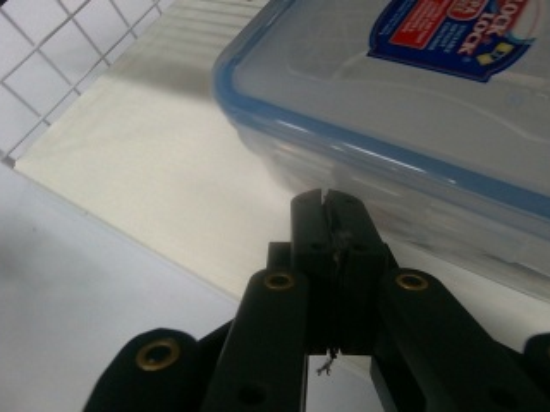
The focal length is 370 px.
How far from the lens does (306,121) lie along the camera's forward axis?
94mm

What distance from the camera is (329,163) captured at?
85 millimetres

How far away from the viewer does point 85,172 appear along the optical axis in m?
0.184

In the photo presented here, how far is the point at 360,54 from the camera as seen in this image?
9.9 cm

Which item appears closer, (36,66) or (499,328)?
(499,328)

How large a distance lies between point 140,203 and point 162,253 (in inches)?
1.14

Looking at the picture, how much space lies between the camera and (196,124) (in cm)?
18.0

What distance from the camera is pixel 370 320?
77mm

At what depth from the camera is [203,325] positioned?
14.4cm

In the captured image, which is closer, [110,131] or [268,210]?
[268,210]

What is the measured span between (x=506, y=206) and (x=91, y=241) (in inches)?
6.78

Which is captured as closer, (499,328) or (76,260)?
(499,328)

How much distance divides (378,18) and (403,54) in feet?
0.060

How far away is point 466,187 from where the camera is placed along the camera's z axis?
76mm

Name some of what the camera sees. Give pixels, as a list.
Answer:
- clear plastic food container (473, 146)

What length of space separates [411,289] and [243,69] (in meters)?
0.078

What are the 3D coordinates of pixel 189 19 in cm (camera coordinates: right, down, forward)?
(-5.3, -11.7, 23.4)

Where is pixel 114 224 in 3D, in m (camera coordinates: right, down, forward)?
(-0.069, 0.008, 0.162)
